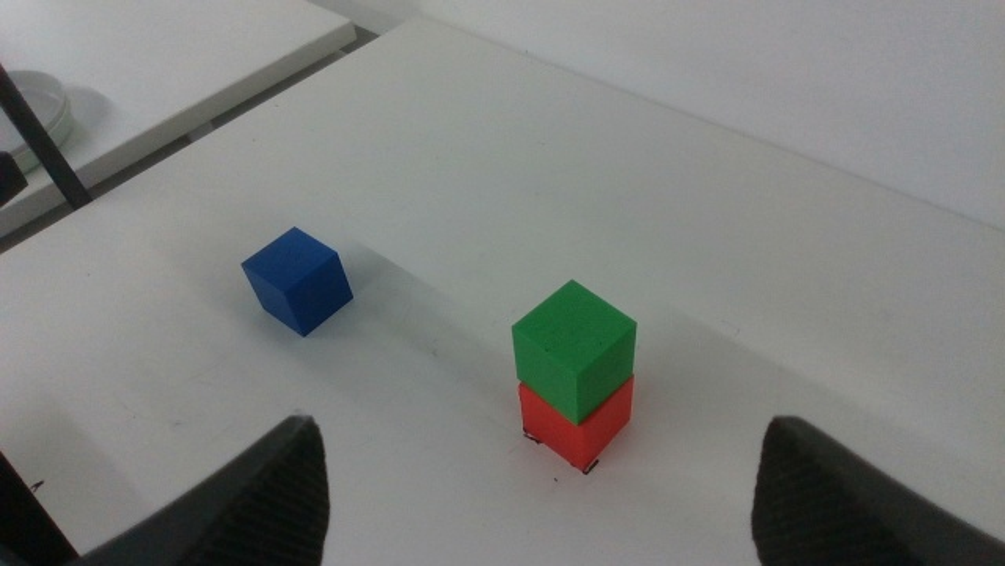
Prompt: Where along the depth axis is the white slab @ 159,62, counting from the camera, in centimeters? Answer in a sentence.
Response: From where the picture was taken, the white slab @ 159,62 is about 82.5 centimeters away.

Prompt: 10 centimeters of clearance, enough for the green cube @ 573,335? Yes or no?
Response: yes

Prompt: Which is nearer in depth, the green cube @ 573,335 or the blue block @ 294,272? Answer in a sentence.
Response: The green cube @ 573,335 and the blue block @ 294,272 differ in depth, and the closer of them is the green cube.

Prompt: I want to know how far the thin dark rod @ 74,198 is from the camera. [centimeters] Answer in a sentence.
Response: From the viewpoint of this photo, the thin dark rod @ 74,198 is 66.9 centimeters away.

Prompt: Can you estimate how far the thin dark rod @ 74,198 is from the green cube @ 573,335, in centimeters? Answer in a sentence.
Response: The straight-line distance between the green cube @ 573,335 and the thin dark rod @ 74,198 is 53.3 centimeters.

